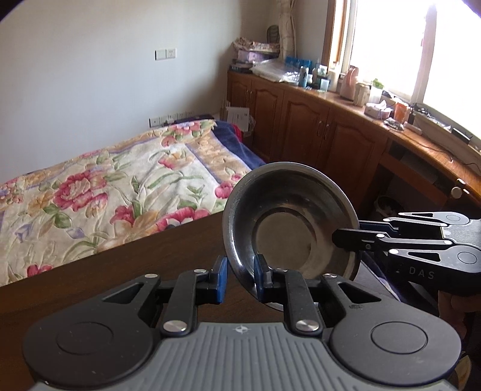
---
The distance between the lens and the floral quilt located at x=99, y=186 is 78 cm.
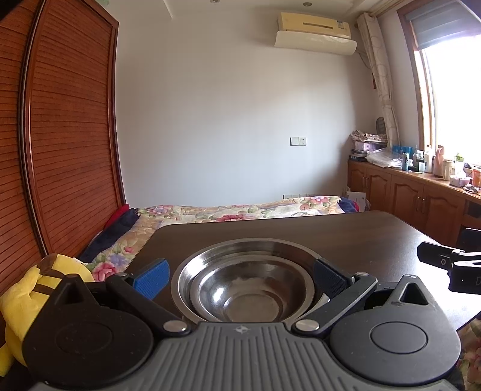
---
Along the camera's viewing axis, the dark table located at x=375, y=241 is 44 cm out.
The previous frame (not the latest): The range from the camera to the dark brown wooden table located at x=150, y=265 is 26 cm.
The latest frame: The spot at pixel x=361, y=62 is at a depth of 190 cm.
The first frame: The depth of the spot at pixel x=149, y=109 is 164 cm.
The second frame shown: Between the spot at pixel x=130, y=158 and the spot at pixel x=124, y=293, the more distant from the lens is the spot at pixel x=130, y=158.
